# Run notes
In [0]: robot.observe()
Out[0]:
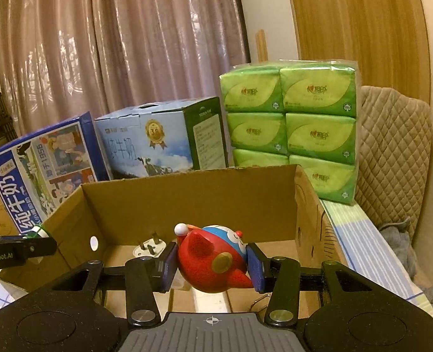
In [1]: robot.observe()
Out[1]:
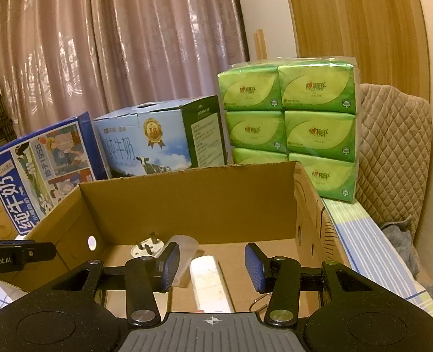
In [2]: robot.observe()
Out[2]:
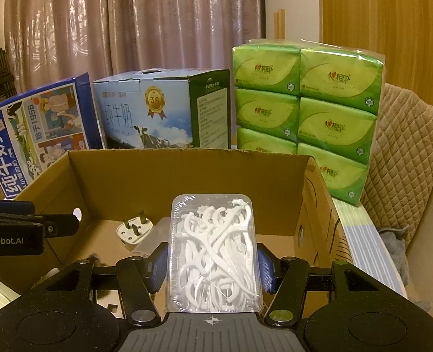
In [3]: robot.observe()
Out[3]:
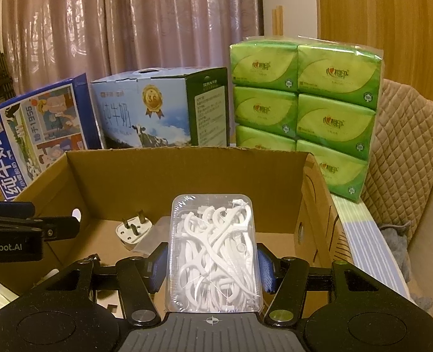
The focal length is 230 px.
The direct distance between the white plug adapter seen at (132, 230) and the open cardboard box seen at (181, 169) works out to 11 cm.
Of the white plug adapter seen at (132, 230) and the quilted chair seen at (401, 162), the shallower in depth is the white plug adapter.
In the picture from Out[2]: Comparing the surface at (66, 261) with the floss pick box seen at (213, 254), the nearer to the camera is the floss pick box seen at (213, 254).
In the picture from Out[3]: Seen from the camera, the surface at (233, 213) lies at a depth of 14 cm.
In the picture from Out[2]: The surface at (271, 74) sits 36 cm from the camera.
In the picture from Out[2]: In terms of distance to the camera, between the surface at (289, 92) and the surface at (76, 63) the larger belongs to the surface at (76, 63).
